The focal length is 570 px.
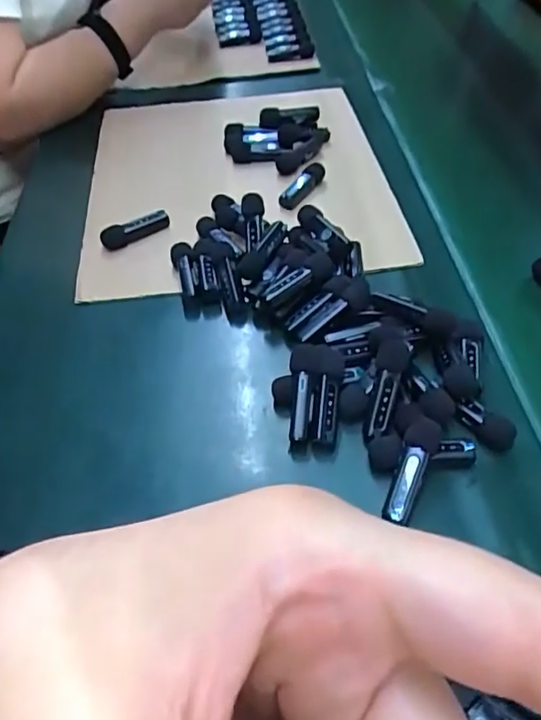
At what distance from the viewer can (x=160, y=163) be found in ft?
2.331

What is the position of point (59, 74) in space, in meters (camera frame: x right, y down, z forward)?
(-0.256, -0.347, 0.696)

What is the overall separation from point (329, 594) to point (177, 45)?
2.970ft

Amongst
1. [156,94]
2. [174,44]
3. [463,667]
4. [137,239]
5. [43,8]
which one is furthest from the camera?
[174,44]

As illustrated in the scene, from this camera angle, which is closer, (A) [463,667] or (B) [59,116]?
(A) [463,667]

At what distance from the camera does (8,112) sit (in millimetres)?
664

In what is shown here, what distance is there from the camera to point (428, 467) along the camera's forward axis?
349mm

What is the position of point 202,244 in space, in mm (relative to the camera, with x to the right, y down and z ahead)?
(-58, -99, 488)

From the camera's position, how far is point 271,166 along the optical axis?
0.606m

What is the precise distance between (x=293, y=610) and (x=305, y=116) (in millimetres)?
618

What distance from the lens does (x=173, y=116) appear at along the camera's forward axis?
0.707 meters

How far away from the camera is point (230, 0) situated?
91.3 cm

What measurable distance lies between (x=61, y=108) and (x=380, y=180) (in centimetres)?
41.0

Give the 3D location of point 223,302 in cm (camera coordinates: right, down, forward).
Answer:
(-3.8, -4.7, 46.5)

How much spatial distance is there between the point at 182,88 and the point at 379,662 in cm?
79.1

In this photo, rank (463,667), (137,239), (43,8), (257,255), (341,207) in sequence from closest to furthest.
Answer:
(463,667), (257,255), (137,239), (341,207), (43,8)

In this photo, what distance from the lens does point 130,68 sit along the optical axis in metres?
0.727

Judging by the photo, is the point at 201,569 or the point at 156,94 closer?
the point at 201,569

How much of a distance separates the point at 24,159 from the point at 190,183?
235 millimetres

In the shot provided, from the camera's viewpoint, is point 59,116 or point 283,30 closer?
point 59,116

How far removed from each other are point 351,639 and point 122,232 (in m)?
0.490

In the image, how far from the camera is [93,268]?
50.8cm

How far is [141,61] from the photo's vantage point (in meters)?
0.734
